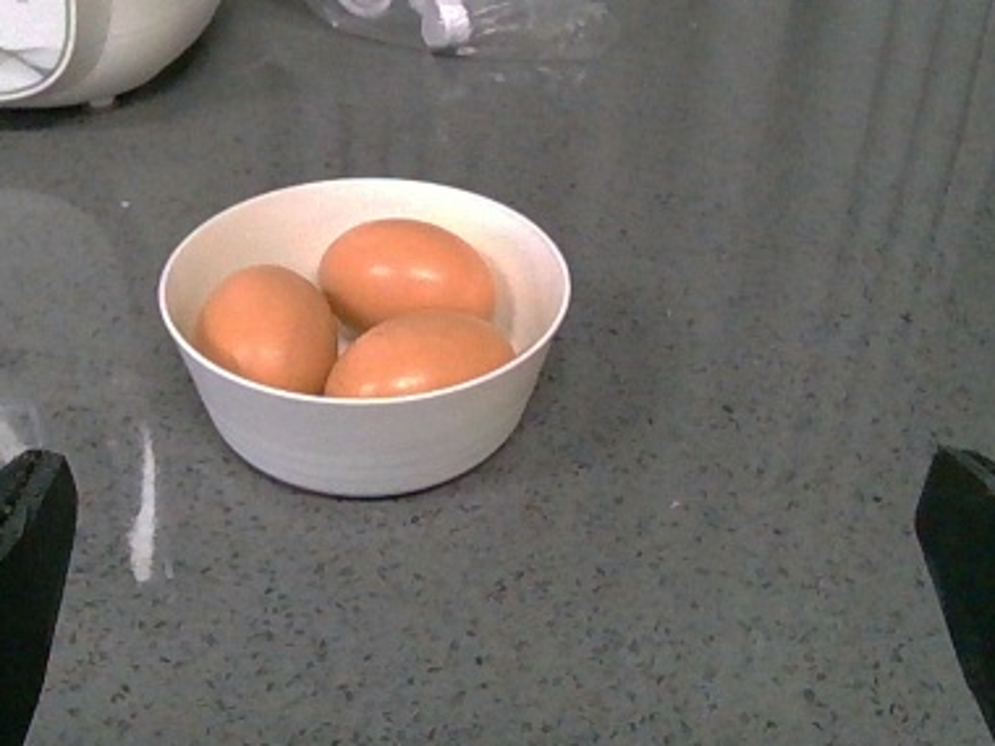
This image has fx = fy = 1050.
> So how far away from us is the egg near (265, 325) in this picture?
~29.6 centimetres.
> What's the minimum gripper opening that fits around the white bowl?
~10.9 centimetres.
